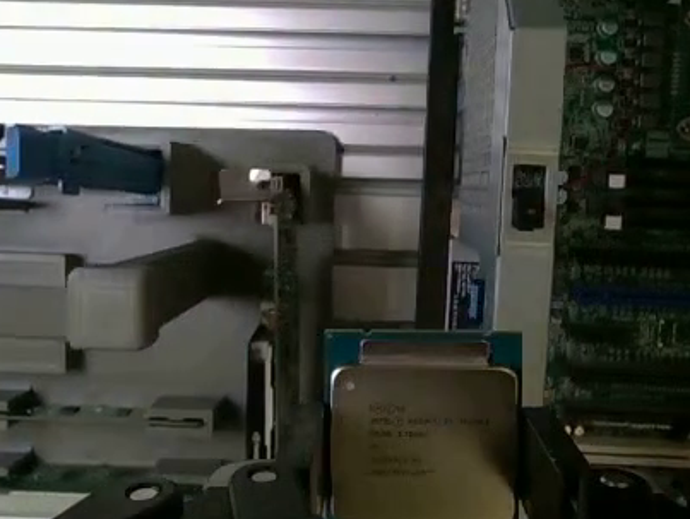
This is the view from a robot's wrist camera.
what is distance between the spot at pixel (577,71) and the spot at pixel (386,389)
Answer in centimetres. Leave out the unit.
26.1

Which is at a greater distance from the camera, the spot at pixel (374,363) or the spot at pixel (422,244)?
spot at pixel (422,244)

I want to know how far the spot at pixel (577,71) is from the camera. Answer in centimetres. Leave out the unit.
34.2

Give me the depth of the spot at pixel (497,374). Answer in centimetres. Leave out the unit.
14.2

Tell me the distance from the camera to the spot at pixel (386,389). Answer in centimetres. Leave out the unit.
14.2

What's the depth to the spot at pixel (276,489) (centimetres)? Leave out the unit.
10.6

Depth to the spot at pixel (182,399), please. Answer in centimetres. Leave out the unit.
37.3

